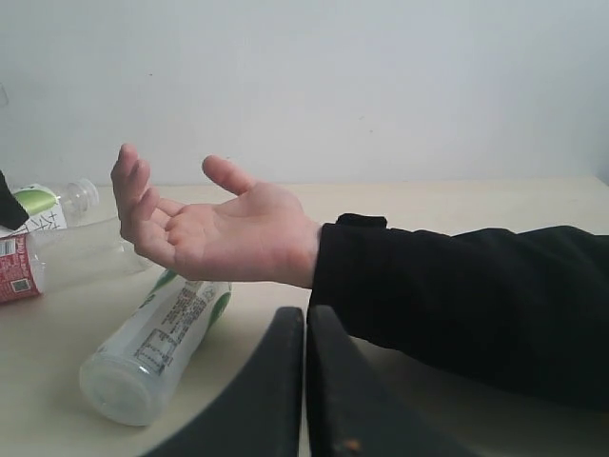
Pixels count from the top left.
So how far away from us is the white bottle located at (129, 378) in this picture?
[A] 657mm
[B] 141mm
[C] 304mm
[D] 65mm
[C]

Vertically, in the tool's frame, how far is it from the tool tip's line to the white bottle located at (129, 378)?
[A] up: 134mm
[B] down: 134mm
[B]

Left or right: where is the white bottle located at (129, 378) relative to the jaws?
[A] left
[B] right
[A]

